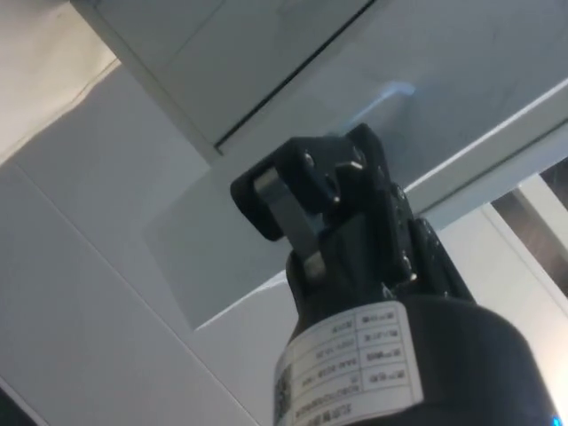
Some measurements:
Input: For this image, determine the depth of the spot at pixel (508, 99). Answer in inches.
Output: 9 in
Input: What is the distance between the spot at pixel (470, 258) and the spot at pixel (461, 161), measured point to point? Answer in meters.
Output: 0.96 m
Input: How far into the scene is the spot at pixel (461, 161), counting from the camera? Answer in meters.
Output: 0.42 m
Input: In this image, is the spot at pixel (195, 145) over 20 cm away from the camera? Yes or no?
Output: yes
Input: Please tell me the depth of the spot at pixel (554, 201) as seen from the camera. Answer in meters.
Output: 1.78 m
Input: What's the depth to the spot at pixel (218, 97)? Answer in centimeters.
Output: 46 cm
